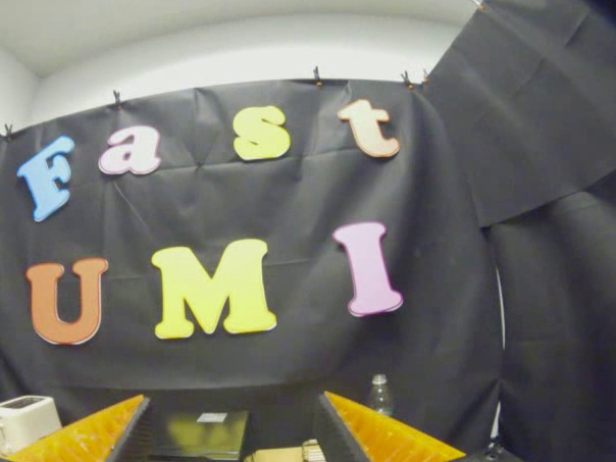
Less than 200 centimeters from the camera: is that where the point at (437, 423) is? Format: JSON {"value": true}
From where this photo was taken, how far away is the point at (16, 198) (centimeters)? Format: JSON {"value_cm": 93.8}
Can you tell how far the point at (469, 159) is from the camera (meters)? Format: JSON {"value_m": 1.031}
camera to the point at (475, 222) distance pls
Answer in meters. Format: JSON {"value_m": 0.999}
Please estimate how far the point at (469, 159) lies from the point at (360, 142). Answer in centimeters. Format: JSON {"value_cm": 40.5}
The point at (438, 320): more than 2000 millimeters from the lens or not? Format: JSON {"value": false}
